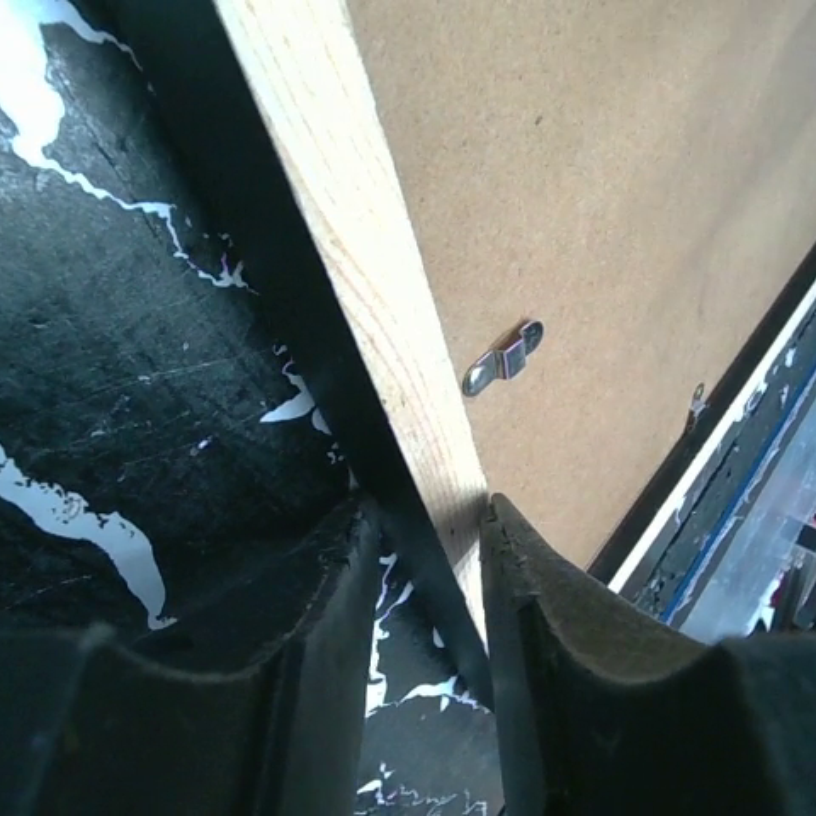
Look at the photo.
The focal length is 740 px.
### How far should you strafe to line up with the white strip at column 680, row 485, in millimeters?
Measured sideways from the fingers, the position of the white strip at column 680, row 485 is 93 millimeters to the right.

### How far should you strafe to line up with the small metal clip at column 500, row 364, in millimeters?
Measured sideways from the fingers, the position of the small metal clip at column 500, row 364 is 16 millimeters to the right.

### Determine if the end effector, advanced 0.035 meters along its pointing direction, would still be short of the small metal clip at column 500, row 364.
no

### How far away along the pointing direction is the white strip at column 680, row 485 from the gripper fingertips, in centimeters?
For the fingertips to be even with the white strip at column 680, row 485, the arm must advance 7.2 centimeters.

